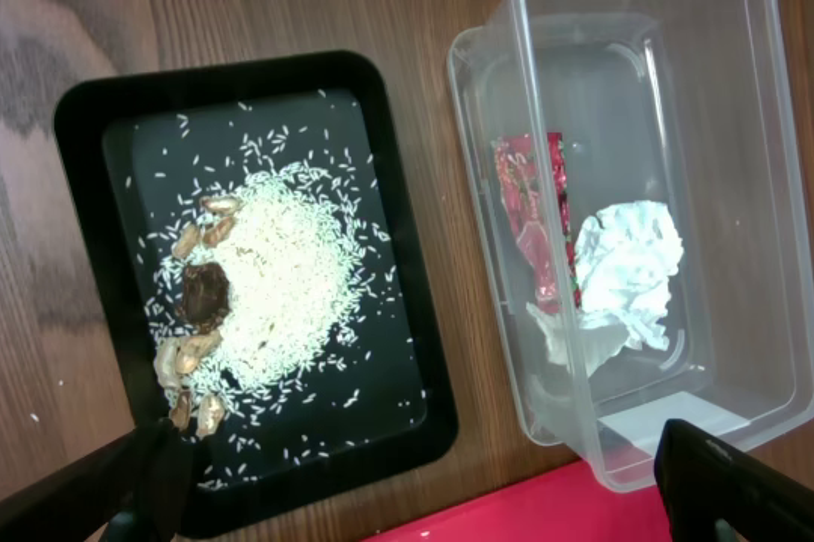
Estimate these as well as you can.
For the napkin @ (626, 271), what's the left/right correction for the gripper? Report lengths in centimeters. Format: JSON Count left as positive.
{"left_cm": -15.0}
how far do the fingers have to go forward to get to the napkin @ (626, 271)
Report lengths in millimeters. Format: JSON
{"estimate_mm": 253}
